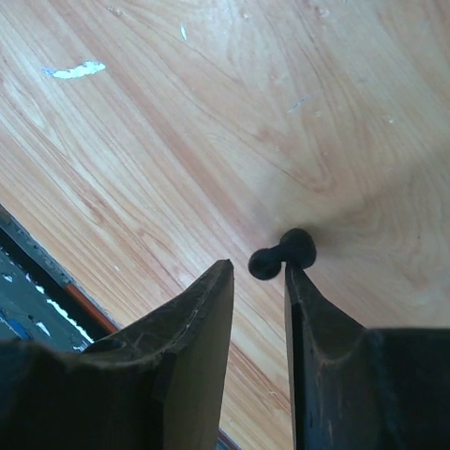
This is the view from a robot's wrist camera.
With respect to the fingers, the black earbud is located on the right.
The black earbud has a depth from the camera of 6.0 in.
